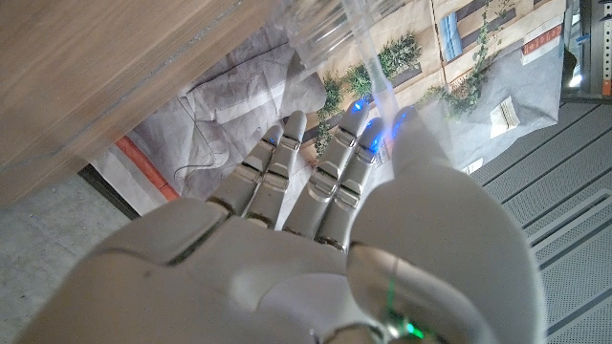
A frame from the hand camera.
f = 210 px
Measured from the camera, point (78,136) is 39.5 centimeters away.
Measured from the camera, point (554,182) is 138.9 centimeters away.
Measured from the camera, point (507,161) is 166.6 centimeters away.
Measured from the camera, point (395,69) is 69.2 centimeters away.
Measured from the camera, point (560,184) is 135.4 centimeters away.
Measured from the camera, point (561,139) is 156.4 centimeters away.
